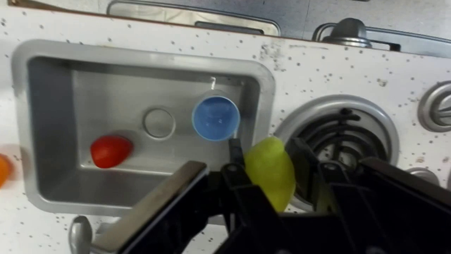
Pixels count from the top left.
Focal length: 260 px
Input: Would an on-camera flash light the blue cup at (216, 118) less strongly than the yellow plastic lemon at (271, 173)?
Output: yes
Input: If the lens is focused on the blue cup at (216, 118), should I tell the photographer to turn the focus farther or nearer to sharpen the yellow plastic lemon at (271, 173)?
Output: nearer
